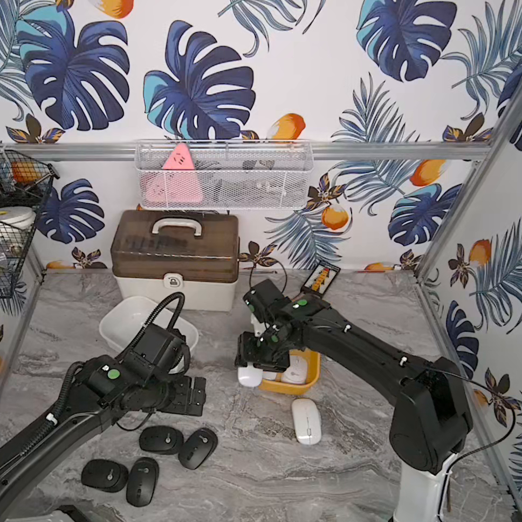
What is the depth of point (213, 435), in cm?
89.8
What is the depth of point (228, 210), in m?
1.11
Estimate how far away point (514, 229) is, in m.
0.90
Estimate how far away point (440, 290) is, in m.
1.20
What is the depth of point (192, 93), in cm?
86.4
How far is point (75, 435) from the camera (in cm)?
48.6
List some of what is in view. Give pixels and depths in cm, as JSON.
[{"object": "pink triangle card", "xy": [177, 183], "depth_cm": 88.5}]
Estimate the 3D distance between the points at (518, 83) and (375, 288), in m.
0.57
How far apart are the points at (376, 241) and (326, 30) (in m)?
0.58
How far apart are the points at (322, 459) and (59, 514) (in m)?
0.54
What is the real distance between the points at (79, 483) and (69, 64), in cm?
86.4
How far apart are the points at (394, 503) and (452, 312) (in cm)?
58.3
